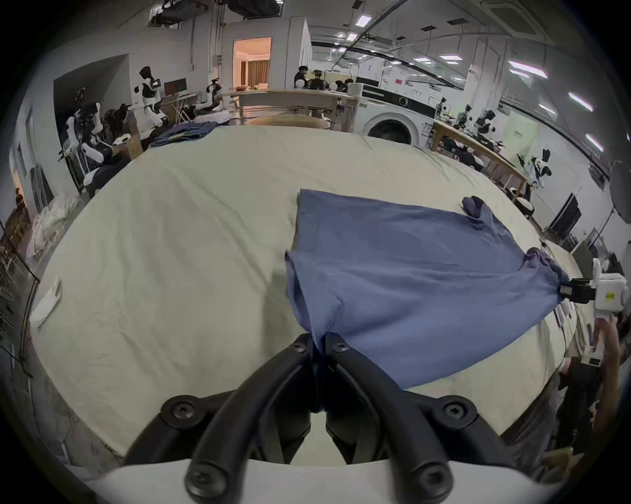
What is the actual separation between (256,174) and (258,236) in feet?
0.668

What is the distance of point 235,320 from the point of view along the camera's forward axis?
19.3cm

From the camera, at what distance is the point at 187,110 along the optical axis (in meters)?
2.475

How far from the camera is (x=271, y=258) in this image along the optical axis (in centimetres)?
25.2

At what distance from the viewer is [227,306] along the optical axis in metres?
0.201

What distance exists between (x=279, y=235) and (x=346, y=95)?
4.291 ft

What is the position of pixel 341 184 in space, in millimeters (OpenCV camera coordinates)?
(58, -155, 404)

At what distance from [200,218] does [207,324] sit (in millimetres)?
192

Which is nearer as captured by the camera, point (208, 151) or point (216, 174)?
point (216, 174)

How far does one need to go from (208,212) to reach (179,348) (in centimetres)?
23.1

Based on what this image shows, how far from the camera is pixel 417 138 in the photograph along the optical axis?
3.650ft

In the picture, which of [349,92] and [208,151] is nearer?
[208,151]

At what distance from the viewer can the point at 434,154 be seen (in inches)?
30.92

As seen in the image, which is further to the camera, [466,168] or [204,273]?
[466,168]

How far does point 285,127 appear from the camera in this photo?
2.419ft

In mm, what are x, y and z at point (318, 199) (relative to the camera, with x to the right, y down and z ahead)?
(5, -99, 340)

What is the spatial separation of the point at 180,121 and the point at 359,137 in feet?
13.989

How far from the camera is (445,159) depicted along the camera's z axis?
76.4cm

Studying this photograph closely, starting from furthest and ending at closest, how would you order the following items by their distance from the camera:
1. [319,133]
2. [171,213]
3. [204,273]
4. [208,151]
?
1. [319,133]
2. [208,151]
3. [171,213]
4. [204,273]

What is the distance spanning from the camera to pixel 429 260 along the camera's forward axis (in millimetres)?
247

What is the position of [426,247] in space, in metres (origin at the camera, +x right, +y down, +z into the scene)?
(0.175, -0.009, 0.263)

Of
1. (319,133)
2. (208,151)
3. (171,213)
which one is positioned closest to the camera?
(171,213)

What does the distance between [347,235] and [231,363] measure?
0.216 metres
